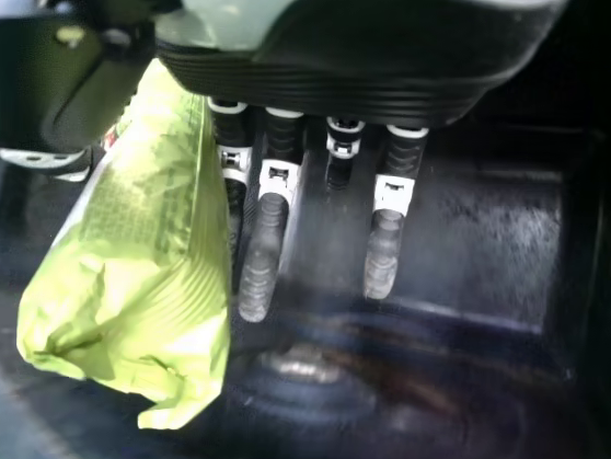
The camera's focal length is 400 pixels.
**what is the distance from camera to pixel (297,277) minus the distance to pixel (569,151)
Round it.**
11 cm

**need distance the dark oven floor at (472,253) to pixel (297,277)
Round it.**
17 cm

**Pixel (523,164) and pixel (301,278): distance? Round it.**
23 cm

